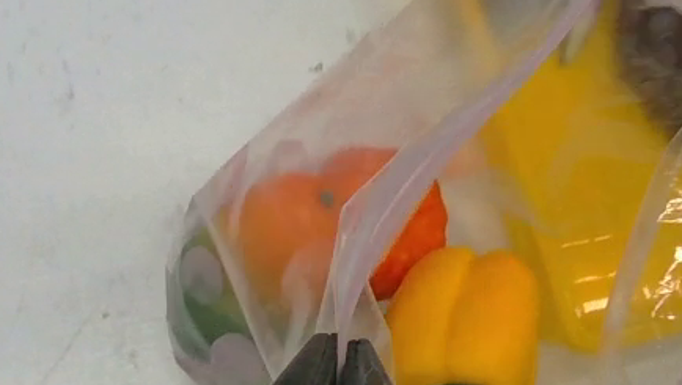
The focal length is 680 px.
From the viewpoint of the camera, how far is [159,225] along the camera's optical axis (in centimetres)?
42.2

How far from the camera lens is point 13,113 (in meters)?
0.437

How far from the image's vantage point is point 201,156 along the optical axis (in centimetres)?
44.4

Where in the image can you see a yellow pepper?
(465,337)

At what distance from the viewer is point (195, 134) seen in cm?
44.9

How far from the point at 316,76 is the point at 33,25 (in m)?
0.186

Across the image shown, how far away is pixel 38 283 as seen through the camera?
15.68 inches

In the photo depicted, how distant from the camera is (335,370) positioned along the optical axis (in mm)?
121

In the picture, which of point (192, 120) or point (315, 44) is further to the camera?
point (315, 44)

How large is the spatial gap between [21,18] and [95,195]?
134 mm

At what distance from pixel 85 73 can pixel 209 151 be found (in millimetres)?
95

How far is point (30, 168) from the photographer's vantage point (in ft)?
1.394

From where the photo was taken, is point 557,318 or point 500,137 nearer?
point 557,318

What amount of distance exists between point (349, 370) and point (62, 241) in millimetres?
333

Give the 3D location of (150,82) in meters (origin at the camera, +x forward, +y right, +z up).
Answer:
(0.458, -0.124, 0.070)

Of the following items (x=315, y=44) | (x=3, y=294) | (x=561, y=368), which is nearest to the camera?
(x=3, y=294)

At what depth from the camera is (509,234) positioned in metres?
0.451

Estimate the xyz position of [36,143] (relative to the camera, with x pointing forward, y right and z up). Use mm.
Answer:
(431, -187, 29)
